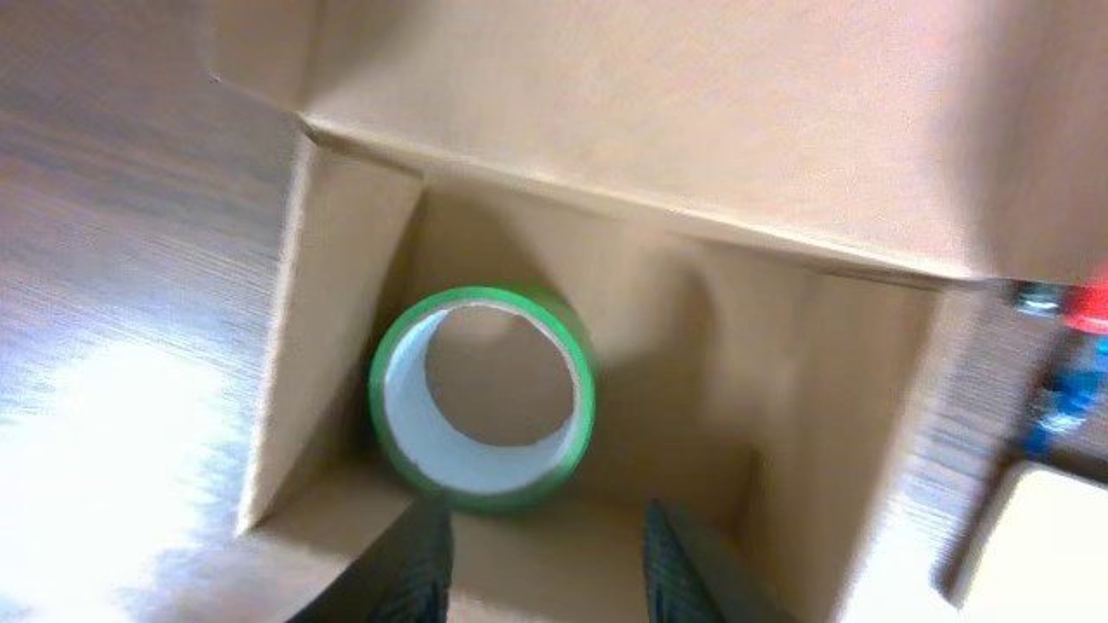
Quick check: width of the green tape roll located at (494, 476)? (Unit: cm) Roughly is fine. Tell me briefly.
About 9 cm, judging by the image.

Hey, which is nearer the camera, the lid located at (805, 122) or the green tape roll located at (494, 476)? Tell me briefly.
The lid is closest.

